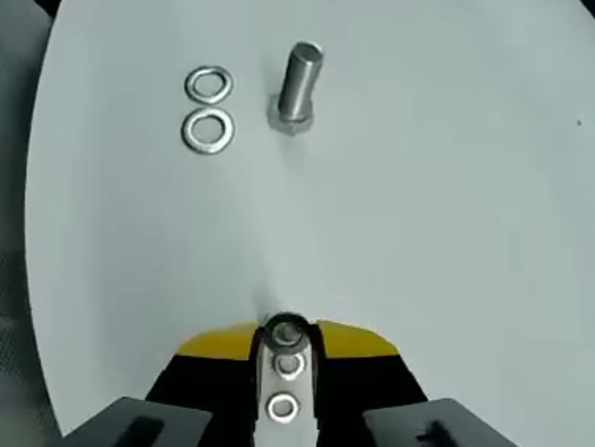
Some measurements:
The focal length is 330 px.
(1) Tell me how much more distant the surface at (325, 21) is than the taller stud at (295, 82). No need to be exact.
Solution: Looks like 8 cm.
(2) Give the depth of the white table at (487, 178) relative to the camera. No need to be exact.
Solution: It's about 25 cm away.
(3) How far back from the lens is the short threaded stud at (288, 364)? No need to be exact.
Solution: Close to 18 cm.
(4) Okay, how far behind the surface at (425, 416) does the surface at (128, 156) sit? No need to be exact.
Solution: by 14 cm
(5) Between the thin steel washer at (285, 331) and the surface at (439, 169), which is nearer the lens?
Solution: That would be the thin steel washer at (285, 331).
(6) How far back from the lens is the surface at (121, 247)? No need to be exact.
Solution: The surface at (121, 247) sits about 18 cm away.
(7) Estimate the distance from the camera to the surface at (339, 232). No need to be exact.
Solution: Estimated at 21 cm.
